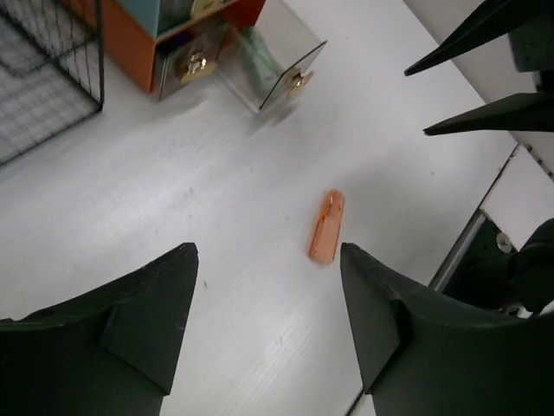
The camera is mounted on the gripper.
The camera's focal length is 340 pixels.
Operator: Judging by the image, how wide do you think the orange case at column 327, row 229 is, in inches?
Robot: 1.0
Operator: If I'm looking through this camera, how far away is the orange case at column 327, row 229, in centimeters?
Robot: 35.9
